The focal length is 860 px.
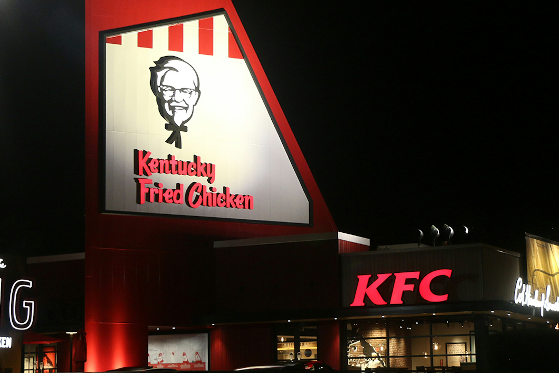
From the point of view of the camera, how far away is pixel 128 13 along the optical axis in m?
36.3

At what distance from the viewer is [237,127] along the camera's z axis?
126ft

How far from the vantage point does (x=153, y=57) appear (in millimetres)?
36428

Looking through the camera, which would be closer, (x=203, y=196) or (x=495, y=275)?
(x=495, y=275)

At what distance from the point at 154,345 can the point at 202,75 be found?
38.9 ft

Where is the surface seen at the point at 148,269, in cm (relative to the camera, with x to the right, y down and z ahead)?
(-533, 340, 3491)

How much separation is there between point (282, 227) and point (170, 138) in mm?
6726

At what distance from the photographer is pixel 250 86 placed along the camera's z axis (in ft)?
128

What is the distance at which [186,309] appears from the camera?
35513 mm

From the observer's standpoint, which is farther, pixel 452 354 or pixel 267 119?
pixel 267 119

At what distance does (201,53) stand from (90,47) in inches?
206

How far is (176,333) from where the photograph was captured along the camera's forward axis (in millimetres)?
36118

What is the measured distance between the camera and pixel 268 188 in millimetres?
39016

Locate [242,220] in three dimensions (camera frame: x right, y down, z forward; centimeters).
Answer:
(-163, 152, 3829)

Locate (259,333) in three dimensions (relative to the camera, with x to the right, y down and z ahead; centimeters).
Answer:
(-79, 582, 3440)

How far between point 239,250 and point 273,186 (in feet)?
15.4

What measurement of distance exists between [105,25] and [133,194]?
7.24m

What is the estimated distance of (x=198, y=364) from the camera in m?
35.5

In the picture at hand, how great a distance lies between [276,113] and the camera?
129 ft

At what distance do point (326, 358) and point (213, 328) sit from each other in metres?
5.10
